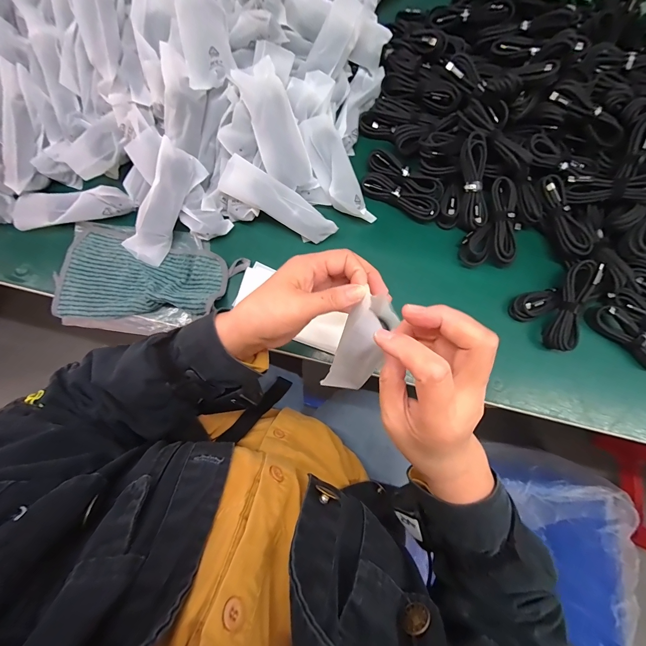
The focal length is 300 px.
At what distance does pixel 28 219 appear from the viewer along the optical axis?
407 millimetres

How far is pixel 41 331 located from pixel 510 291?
1.642 meters

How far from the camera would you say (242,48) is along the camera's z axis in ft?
1.255

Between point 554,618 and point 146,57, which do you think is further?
point 146,57

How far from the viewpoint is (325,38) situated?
40.3cm

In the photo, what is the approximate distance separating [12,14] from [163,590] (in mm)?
665

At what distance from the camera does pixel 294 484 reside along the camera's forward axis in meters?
0.247

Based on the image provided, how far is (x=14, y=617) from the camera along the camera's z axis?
0.136 m

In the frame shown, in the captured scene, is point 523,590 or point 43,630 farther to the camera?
point 523,590

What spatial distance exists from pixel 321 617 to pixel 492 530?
154 millimetres

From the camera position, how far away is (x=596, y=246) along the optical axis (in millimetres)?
378

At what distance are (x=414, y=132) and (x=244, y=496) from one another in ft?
1.498

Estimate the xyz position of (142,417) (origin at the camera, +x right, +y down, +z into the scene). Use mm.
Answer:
(-165, 86, 277)

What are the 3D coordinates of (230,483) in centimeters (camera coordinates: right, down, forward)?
(-6.7, 11.6, 21.9)

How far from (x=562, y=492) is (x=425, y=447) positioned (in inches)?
37.44

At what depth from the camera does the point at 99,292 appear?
1.314 ft

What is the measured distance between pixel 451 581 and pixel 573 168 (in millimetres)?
493

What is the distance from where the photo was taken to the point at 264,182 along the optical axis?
381mm

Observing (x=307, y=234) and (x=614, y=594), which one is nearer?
(x=307, y=234)

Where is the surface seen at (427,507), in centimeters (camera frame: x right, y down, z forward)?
(9.7, 17.1, 28.1)

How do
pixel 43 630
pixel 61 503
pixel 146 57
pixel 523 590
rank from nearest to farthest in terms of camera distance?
pixel 43 630
pixel 61 503
pixel 523 590
pixel 146 57

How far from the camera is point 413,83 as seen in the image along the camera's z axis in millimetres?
424

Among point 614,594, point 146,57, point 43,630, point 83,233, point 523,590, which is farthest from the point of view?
point 614,594
